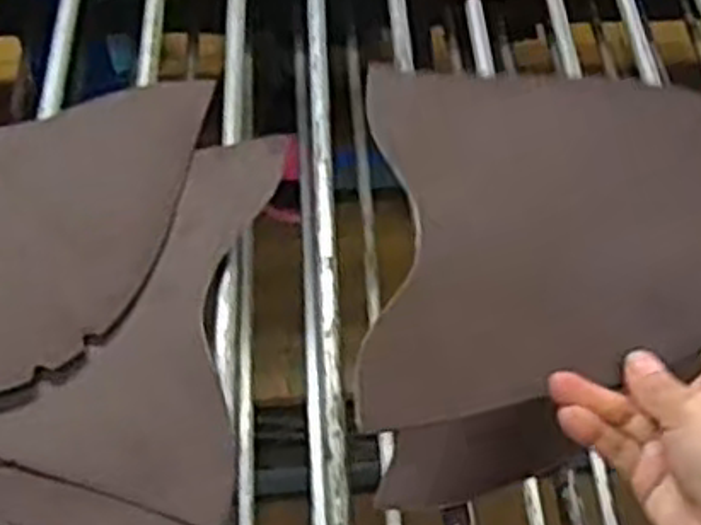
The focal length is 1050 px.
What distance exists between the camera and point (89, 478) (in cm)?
53.6

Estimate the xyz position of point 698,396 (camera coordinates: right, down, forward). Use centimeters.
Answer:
(14.8, 5.7, 42.9)

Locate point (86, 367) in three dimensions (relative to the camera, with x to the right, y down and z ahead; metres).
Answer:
(-0.134, 0.054, 0.571)

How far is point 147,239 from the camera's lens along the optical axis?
624mm

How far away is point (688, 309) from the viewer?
48.4 centimetres

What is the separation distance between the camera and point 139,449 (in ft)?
1.781

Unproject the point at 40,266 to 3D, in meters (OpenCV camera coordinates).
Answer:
(-0.167, 0.002, 0.610)

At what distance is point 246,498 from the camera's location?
2.819 feet

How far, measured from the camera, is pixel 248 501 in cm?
85.8

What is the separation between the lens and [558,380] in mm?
462

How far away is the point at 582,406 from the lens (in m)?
0.460

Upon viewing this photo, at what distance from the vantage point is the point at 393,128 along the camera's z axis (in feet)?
1.880

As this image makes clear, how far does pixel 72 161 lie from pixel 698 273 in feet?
1.244
